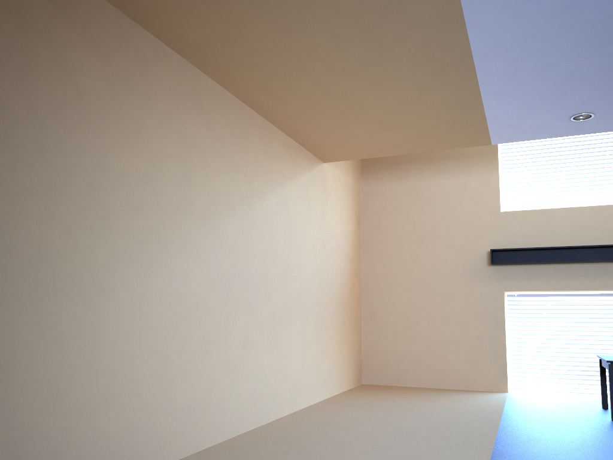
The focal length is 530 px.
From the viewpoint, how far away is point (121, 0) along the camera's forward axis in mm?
3380

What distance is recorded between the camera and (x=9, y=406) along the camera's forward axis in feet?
8.66

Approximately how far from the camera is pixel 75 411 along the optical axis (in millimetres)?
3012

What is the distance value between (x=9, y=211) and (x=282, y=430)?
10.2 ft

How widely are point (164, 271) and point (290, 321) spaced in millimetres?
2239

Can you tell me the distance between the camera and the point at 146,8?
136 inches

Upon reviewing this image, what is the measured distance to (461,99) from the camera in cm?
488

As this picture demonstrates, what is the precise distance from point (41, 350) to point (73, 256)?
54cm

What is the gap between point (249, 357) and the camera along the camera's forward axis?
4.90 meters

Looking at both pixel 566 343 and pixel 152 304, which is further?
pixel 566 343

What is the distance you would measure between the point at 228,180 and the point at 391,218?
4091 mm

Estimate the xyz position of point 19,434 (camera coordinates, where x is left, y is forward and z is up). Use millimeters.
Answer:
(1450, 2680, -962)

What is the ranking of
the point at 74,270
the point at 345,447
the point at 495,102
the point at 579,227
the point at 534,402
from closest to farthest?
the point at 74,270 → the point at 345,447 → the point at 495,102 → the point at 534,402 → the point at 579,227

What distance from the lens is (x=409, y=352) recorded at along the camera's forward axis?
790cm

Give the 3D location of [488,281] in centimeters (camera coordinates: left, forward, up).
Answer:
(-260, 760, -54)

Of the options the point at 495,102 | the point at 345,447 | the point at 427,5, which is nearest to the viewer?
the point at 427,5

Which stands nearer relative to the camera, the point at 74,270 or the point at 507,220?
the point at 74,270

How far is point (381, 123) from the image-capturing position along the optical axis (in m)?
5.53

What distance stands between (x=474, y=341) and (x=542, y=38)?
4.78 m

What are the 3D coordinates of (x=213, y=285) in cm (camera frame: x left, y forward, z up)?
(77, 440, -34)

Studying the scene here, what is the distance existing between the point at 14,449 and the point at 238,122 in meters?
3.23

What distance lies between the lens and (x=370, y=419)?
5.38 metres

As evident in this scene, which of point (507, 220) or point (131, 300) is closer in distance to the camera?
point (131, 300)
